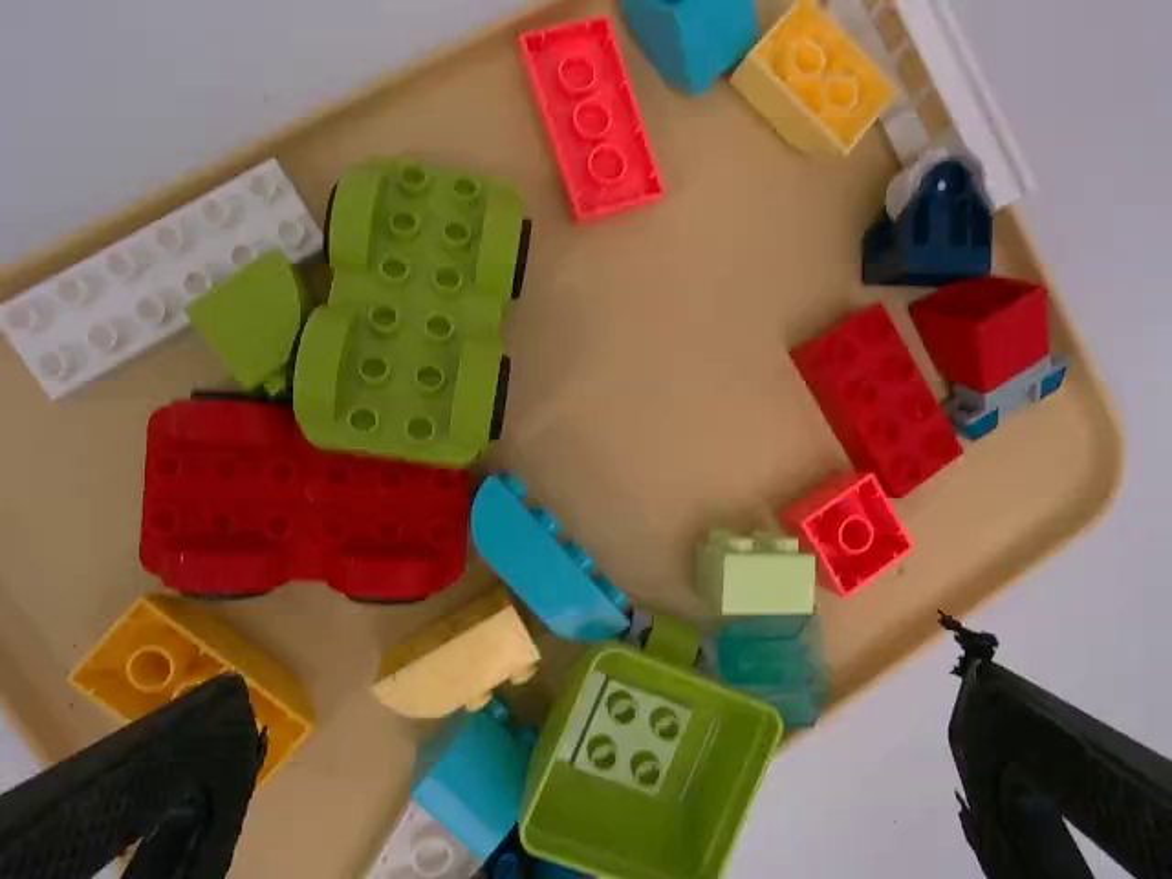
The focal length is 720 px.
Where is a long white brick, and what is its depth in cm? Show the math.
Pixel: (162, 275)
Endpoints: (22, 356), (303, 201)
Span in pixels = sqrt((303 - 22)**2 + (356 - 201)**2) = 321 px
Real span ~ 9.7 cm
Distance from the camera = focal length * real span / span in pixels = 720 * 9.7 / 321 = 21.8 cm
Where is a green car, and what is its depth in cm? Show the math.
Pixel: (405, 314)
Endpoints: (328, 298), (500, 328)
Span in pixels = sqrt((500 - 328)**2 + (328 - 298)**2) = 175 px
Real span ~ 5.0 cm
Distance from the camera = focal length * real span / span in pixels = 720 * 5.0 / 175 = 20.6 cm
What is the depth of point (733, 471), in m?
0.263
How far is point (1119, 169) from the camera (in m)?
0.297
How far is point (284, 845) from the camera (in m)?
0.236
